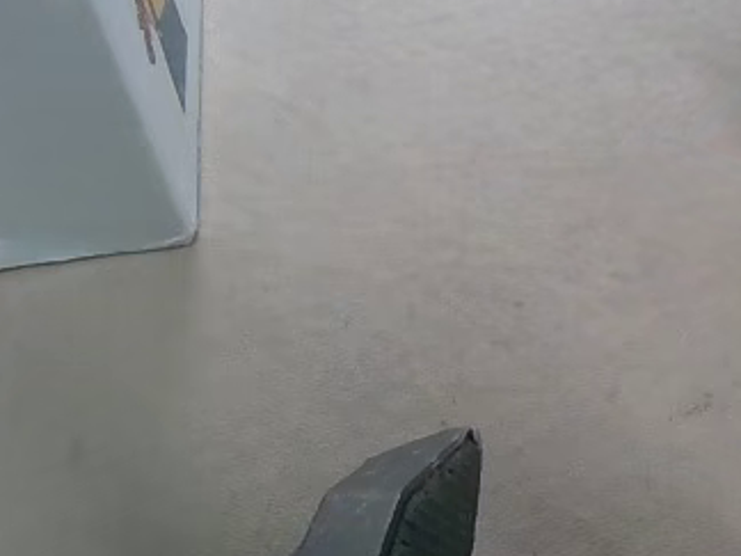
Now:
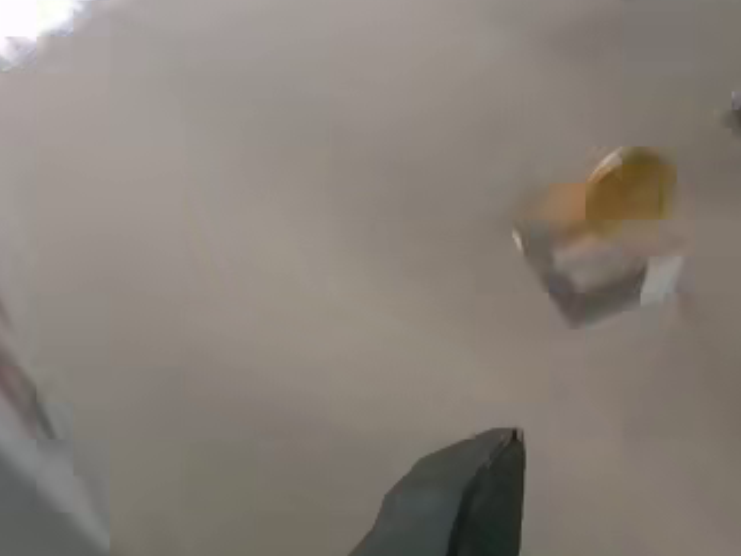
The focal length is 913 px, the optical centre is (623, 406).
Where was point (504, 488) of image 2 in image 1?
on the gripper
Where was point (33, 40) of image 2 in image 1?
out of view
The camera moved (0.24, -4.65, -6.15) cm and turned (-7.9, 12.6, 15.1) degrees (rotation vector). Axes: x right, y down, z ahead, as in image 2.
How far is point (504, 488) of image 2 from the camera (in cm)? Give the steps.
Same point in image 1: it moves with the camera, so can't triangulate
Depth by eye ≈ 9.0 cm
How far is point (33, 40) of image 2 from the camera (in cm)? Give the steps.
Same point in image 1: out of view, so can't triangulate
Depth by eye ≈ 22.1 cm
